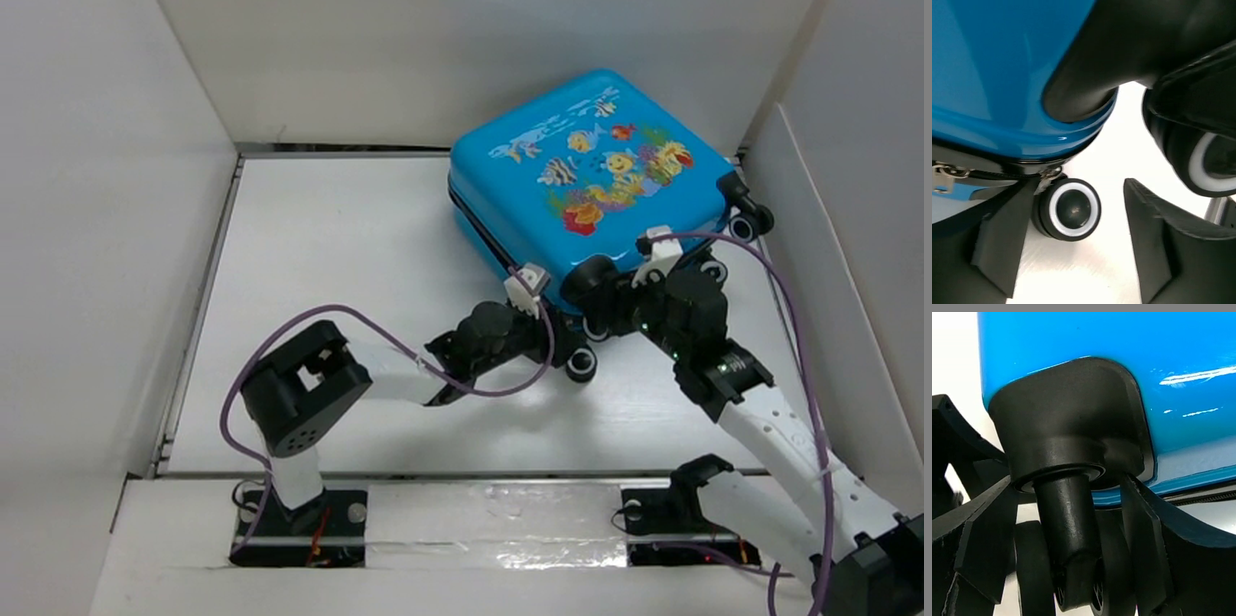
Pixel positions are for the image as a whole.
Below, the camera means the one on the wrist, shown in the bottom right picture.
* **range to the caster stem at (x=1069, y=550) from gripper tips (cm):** 4.4
